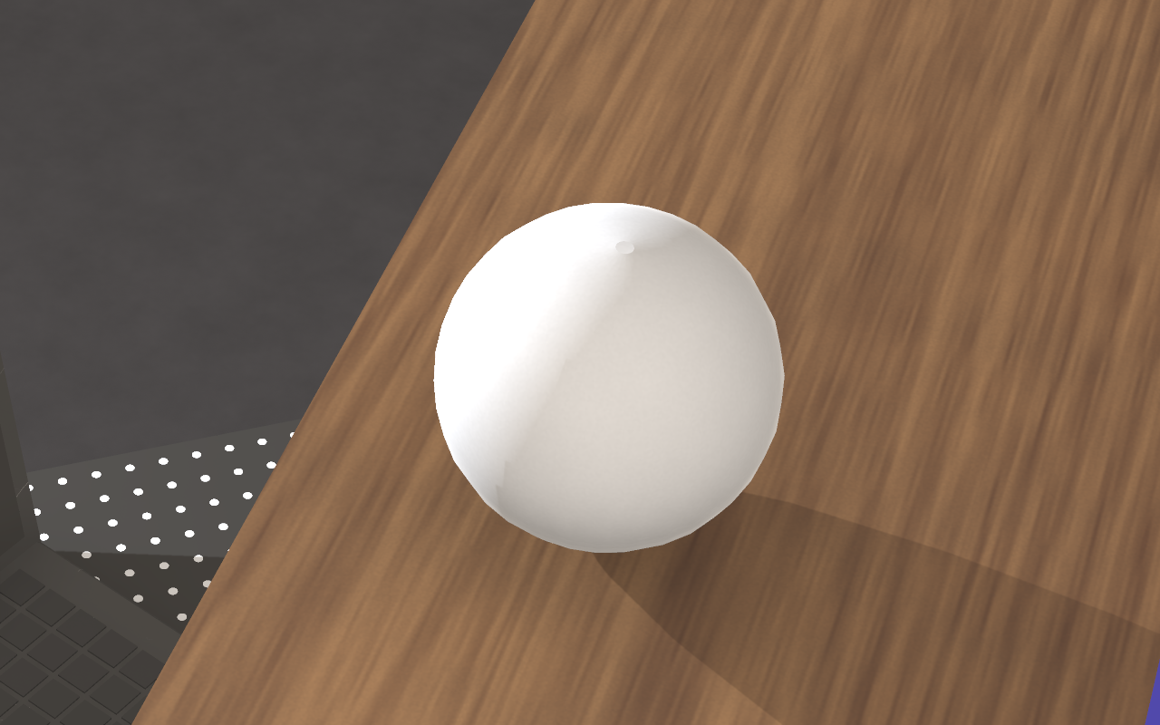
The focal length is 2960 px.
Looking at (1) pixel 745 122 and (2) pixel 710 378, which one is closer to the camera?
(2) pixel 710 378

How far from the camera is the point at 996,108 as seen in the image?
688 mm

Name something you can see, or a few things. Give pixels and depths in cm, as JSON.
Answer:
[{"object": "ball", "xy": [608, 378], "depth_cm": 53.1}]

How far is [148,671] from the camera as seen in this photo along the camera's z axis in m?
1.33

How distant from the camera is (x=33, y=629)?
4.408 feet

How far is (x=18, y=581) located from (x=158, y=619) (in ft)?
0.22

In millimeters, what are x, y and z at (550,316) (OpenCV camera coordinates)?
(-5, -8, 535)

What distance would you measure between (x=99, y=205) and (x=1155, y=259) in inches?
89.24

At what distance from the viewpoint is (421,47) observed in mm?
3055

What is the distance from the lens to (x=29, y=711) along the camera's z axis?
51.55 inches

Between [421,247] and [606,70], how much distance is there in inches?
3.03

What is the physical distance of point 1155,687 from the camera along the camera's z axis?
1.31 metres

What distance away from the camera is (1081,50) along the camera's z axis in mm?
707

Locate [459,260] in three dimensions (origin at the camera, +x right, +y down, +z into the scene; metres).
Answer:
(-0.026, -0.022, 0.635)

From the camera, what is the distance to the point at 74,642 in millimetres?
1341

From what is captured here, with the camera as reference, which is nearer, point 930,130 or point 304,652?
point 304,652

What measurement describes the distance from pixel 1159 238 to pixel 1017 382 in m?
0.06

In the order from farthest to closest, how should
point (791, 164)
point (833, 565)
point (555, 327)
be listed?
point (791, 164) → point (833, 565) → point (555, 327)
